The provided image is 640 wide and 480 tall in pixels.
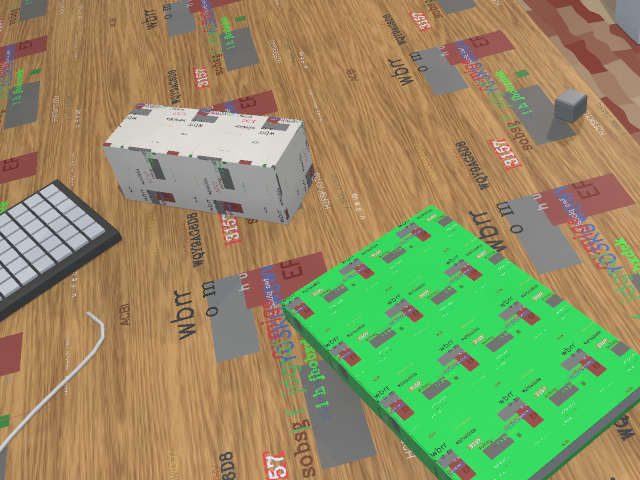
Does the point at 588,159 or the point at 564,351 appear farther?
the point at 588,159

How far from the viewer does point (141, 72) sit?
3.322 ft

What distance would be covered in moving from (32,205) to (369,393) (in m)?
0.44

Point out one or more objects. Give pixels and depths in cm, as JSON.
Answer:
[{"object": "block", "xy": [570, 105], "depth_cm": 79.0}]

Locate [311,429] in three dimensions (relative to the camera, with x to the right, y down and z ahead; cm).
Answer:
(-0.6, 14.3, 60.2)

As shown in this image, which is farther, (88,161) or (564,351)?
(88,161)

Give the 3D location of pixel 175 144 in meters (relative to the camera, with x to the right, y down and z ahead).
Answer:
(-0.139, -0.092, 0.765)

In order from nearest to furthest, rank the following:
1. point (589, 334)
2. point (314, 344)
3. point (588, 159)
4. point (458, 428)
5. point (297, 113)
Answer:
point (458, 428), point (589, 334), point (314, 344), point (588, 159), point (297, 113)

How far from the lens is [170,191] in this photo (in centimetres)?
79.7

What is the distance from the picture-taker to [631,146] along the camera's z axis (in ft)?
2.51

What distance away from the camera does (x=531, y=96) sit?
84.6cm

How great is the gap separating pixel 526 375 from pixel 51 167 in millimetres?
583

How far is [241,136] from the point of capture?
0.76m

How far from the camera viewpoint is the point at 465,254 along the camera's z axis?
67.0cm

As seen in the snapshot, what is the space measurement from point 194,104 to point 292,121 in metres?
0.22

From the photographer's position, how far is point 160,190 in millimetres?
802

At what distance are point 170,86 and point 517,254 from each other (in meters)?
0.50

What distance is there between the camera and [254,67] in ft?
3.20
